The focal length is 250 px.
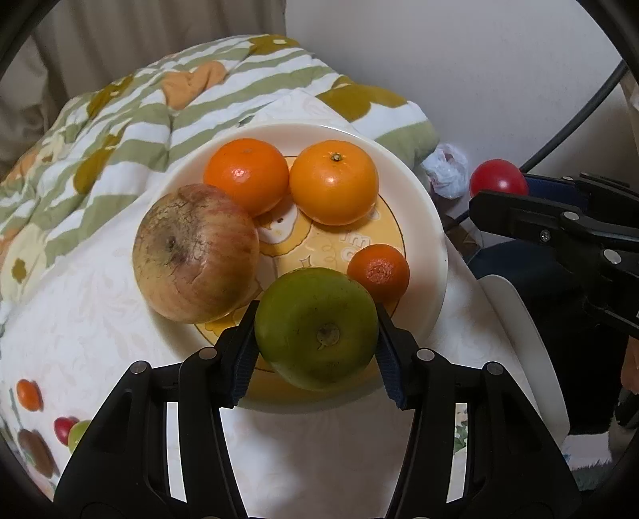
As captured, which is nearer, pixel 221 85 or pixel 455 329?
pixel 455 329

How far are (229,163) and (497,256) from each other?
20.42 inches

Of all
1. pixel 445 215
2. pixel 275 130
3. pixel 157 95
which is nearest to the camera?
pixel 275 130

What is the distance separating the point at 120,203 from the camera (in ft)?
1.065

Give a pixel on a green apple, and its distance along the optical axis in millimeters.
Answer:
(316, 327), 81 millimeters

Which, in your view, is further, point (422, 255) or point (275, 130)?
point (275, 130)

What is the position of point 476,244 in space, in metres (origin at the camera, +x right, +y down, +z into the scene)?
(0.504, 0.003, 0.669)

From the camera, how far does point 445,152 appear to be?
1.932ft

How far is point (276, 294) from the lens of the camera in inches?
3.40

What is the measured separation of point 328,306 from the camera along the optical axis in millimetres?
84

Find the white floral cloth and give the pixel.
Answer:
[100,319]

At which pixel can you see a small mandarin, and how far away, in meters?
(378, 272), 0.131 meters

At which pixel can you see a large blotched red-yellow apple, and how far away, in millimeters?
(196, 253), 92 millimeters

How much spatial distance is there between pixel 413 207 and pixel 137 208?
0.234 meters

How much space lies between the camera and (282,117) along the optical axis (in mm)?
223

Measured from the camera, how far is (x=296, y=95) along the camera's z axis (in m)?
0.232

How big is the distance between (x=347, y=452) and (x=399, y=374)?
0.342 ft

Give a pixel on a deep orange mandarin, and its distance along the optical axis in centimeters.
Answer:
(247, 173), 14.0 centimeters

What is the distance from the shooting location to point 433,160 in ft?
1.950

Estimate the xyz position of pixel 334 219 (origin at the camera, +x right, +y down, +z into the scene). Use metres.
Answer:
(0.010, -0.015, 0.150)

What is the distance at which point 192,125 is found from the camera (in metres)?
0.489

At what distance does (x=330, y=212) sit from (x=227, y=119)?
19.08 inches

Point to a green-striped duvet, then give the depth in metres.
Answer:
(159,104), 0.448 metres
